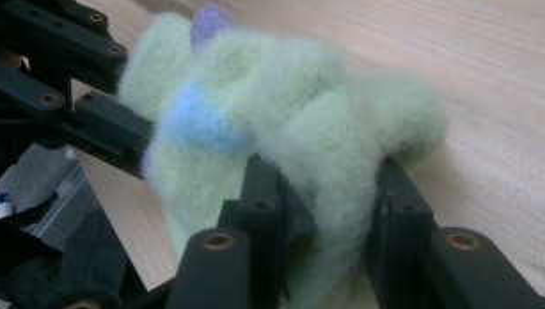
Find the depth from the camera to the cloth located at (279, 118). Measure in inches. Roughly 3.3 inches.
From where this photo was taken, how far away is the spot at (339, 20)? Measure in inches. Roughly 6.5 inches.
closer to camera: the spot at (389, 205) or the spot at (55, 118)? The spot at (389, 205).
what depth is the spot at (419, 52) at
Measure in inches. Roughly 5.4 inches.
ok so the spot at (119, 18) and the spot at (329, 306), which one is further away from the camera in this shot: The spot at (119, 18).
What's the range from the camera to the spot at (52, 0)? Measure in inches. Roughly 6.3 inches.
